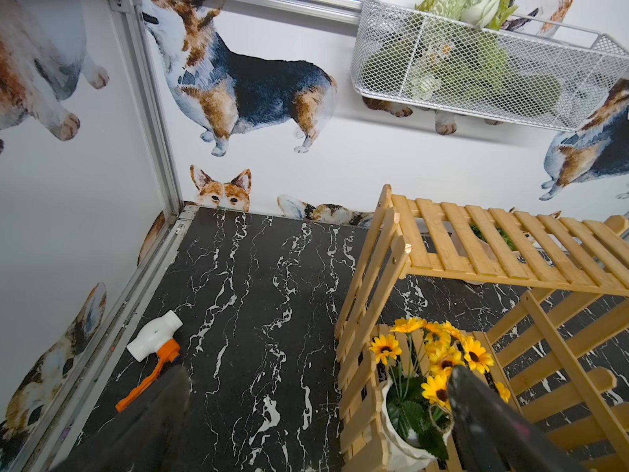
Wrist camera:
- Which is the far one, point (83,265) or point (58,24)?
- point (83,265)
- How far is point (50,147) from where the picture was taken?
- ~33.7 centimeters
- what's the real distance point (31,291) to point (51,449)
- ~18.7 centimeters
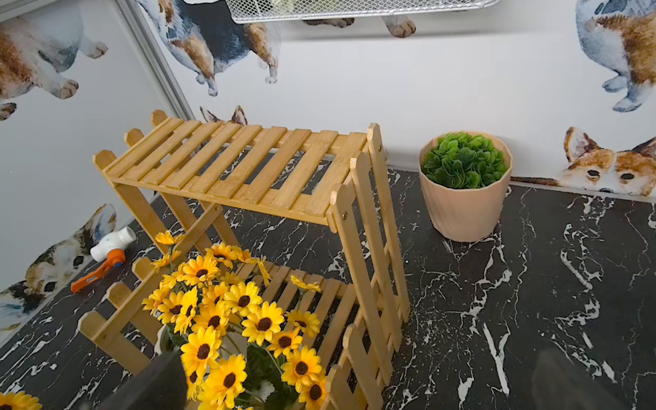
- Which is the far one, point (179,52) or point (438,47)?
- point (179,52)
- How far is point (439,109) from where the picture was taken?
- ~62.6 centimeters
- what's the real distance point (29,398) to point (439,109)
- ~64.3 centimeters
